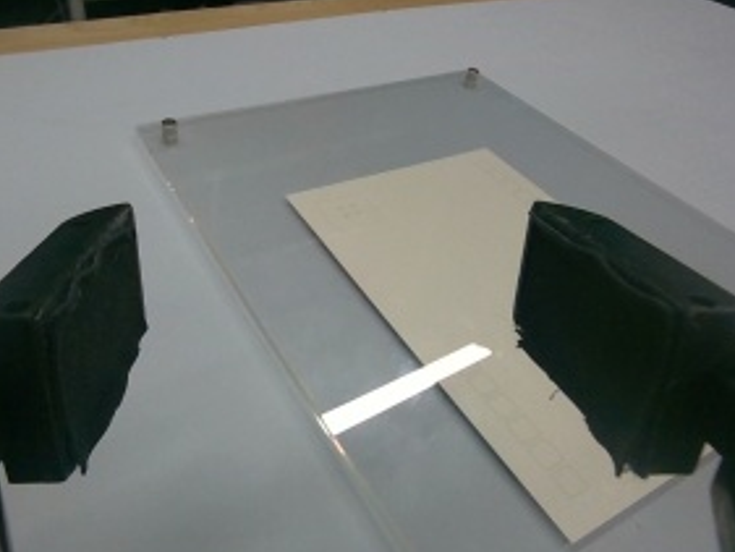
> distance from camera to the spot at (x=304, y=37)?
43.5 centimetres
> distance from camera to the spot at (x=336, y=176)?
29.9 centimetres
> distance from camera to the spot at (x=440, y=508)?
17.6 centimetres
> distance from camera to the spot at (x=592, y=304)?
9.1 centimetres
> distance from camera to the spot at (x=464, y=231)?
28.2 centimetres
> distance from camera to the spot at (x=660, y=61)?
51.7 centimetres
